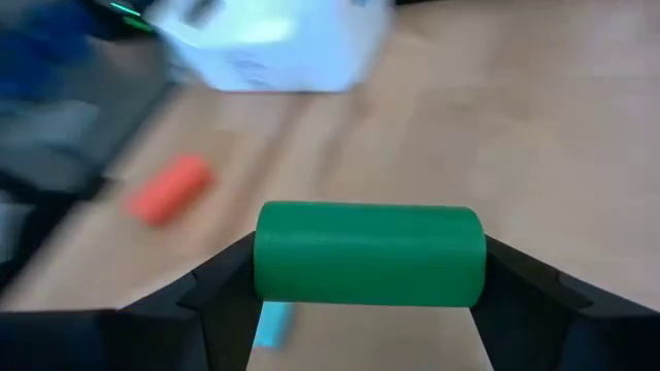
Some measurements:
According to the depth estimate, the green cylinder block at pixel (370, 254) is 8.8cm from the camera.
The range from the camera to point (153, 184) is 24.9cm.
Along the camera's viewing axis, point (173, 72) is 39.7cm out.
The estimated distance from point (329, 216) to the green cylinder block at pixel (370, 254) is 1.5cm.
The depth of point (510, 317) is 7.8cm.
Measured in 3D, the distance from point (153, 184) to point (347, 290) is 21.3cm.
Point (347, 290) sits 9.0cm from the camera.
